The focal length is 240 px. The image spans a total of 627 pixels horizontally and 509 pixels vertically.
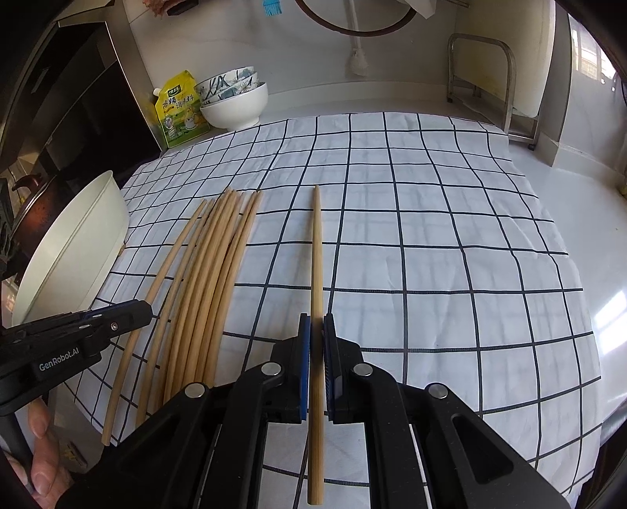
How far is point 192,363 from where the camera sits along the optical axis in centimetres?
13.3

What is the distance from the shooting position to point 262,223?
0.208 m

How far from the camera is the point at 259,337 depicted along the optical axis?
0.144 m

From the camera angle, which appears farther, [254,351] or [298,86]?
[298,86]

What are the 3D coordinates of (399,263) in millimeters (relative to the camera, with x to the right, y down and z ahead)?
(58, -3, 157)

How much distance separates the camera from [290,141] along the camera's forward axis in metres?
0.295

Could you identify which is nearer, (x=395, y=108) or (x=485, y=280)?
(x=485, y=280)

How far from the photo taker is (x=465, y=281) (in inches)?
5.44

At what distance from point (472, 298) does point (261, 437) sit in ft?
0.466

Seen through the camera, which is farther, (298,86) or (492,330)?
(298,86)

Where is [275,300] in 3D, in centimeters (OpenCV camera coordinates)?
(-2.6, 2.2, 15.8)

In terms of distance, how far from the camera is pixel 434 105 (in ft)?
1.146

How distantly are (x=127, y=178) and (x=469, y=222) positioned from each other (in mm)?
681

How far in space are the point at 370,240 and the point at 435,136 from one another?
19.8cm

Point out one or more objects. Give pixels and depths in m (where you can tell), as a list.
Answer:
- lone chopstick [316,251]: 0.160 m
- worktop [611,243]

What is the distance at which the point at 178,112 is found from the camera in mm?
405

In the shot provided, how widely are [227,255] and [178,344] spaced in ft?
0.266

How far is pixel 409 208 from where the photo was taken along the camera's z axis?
0.186 metres
